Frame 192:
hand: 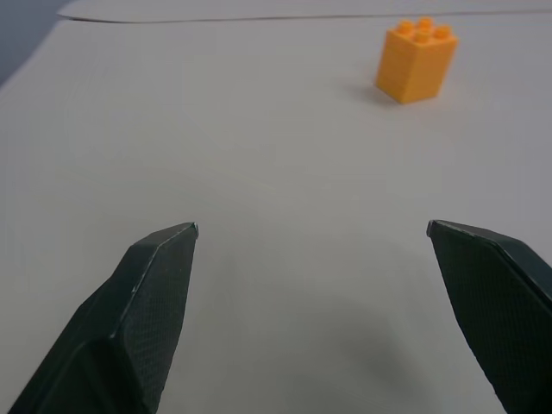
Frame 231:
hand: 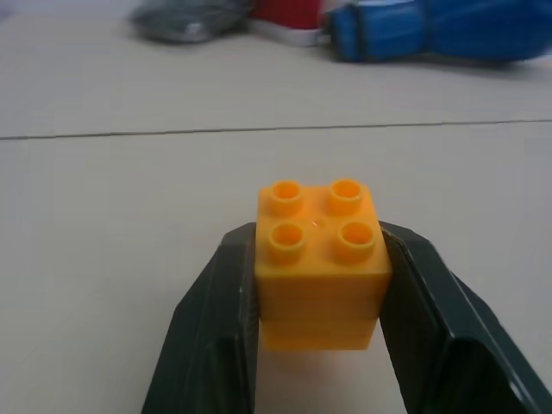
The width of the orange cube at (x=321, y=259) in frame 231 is 30 mm.
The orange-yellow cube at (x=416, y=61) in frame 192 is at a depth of 189 mm.
